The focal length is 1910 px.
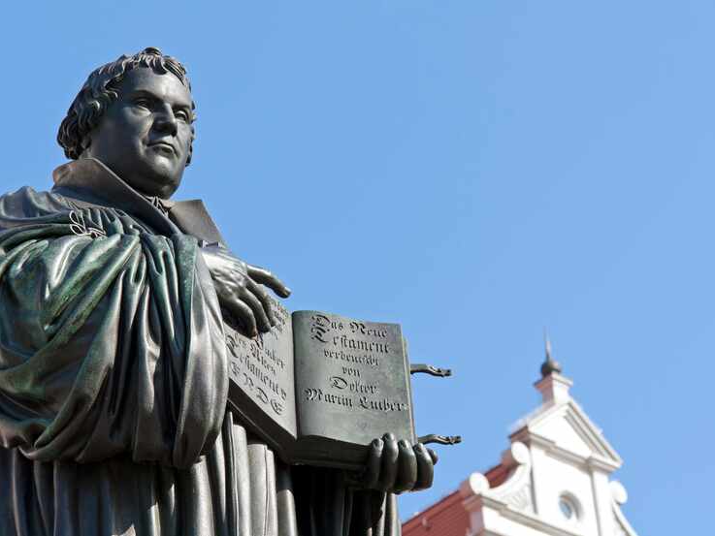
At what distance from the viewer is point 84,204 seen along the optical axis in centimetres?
730

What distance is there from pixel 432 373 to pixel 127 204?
1397 millimetres

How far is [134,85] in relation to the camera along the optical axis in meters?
7.60

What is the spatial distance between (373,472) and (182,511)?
0.90m

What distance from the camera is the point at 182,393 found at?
6.39 meters

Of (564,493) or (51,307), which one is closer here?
(51,307)

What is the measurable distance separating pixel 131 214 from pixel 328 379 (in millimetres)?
988

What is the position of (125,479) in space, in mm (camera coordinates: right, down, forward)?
(-786, 717, 6487)

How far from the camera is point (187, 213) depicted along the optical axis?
7.67m

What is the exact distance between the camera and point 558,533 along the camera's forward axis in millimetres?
28207

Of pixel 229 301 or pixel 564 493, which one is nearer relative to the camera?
pixel 229 301

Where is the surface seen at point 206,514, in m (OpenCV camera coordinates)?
(-0.52, 0.84, 6.55)

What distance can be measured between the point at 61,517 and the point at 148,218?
1403mm

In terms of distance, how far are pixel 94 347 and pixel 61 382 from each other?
16cm

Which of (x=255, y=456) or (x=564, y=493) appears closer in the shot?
(x=255, y=456)

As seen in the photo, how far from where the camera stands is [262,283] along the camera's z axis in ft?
23.9

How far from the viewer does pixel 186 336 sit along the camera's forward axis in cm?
651

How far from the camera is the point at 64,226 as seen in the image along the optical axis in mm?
6928

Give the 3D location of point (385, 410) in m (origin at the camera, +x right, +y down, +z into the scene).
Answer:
(0.11, 0.55, 7.32)

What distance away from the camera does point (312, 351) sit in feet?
24.2

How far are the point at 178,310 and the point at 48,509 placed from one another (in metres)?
0.81
